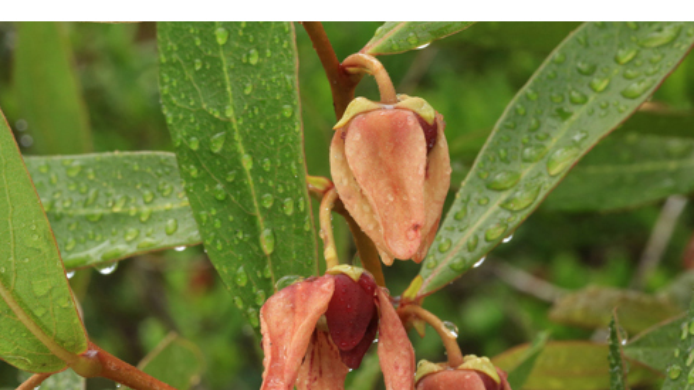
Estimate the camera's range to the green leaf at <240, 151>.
The depth of the green leaf at <240, 151> is 21.7 centimeters.
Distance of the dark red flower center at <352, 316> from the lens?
The dark red flower center at <352, 316> appears at a camera distance of 19.2 centimeters.
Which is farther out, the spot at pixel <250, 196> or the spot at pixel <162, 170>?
Out of the spot at pixel <250, 196> and the spot at pixel <162, 170>, the one further from the camera is the spot at pixel <162, 170>.
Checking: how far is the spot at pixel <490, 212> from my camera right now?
The spot at pixel <490, 212> lies at roughly 23.9 centimeters from the camera.
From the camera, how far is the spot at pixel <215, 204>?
The depth of the spot at pixel <215, 204> is 22.0 centimeters.
